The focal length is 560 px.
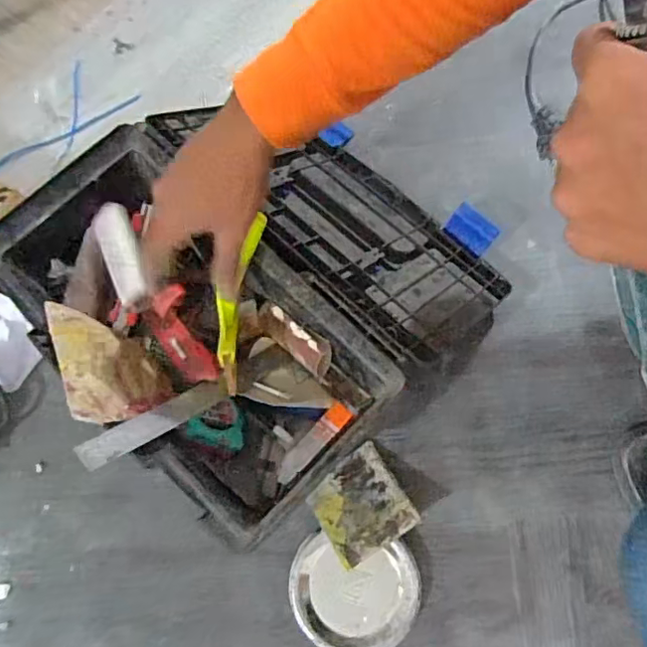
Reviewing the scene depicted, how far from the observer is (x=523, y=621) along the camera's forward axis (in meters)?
0.55

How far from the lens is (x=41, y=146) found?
0.75 meters

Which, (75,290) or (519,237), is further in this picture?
(519,237)

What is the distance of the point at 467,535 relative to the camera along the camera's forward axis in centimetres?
57.2

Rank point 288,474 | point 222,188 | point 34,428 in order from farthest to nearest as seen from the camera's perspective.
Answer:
1. point 34,428
2. point 288,474
3. point 222,188

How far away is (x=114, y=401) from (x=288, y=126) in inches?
11.01

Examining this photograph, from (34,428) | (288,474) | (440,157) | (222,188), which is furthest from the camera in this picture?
(440,157)

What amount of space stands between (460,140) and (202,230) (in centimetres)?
41.0

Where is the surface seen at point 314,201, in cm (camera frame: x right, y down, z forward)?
(-1.0, -13.7, 63.2)

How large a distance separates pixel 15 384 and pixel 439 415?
1.554 ft

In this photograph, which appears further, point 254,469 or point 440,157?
point 440,157

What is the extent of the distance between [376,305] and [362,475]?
0.19 meters

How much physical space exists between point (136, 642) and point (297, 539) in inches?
7.32

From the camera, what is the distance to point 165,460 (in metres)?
0.49

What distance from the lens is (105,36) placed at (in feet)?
2.63

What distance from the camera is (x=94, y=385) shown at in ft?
1.63

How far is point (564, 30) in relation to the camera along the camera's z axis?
72.9 cm

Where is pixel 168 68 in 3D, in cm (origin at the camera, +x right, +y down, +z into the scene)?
(-21.4, -35.3, 78.7)

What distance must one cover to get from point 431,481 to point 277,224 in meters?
0.31

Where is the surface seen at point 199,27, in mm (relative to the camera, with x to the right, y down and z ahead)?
(-175, -418, 804)

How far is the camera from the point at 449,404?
2.039 ft

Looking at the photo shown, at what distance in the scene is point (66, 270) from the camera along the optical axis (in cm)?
62.5

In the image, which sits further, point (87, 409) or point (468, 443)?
point (468, 443)
